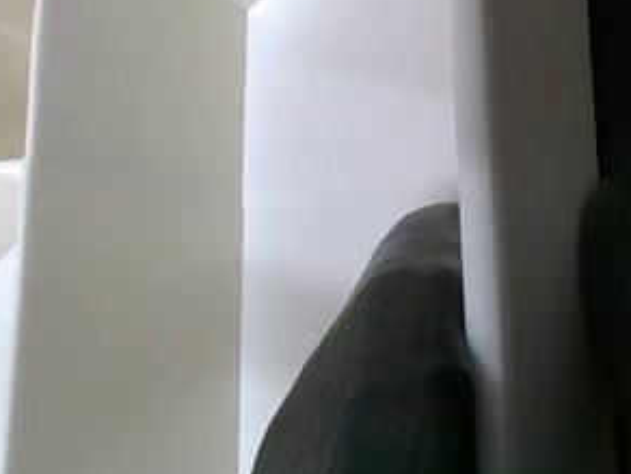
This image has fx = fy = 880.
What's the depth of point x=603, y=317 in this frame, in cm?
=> 7.7 centimeters from the camera.
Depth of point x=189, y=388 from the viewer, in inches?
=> It's roughly 4.8 inches from the lens.
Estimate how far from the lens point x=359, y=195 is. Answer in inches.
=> Close to 4.6 inches.
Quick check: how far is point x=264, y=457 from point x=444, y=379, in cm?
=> Best guess: 1.5 centimeters.
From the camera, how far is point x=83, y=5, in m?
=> Around 0.121 meters.
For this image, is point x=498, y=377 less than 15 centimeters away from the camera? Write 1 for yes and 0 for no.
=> 1
